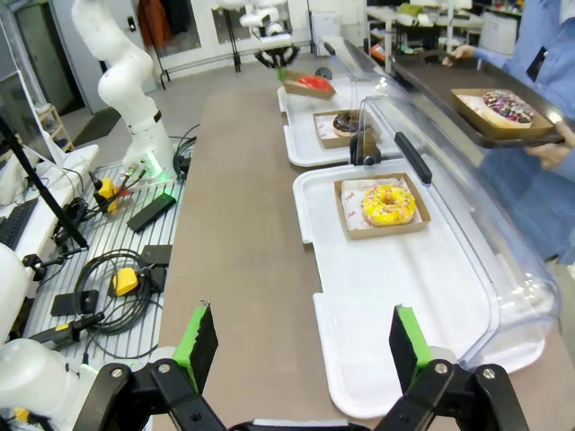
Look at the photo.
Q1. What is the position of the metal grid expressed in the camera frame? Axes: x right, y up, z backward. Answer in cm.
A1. (-53.6, -2.9, -85.9)

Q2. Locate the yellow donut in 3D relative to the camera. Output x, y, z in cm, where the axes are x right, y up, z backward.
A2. (16.9, 2.9, -52.9)

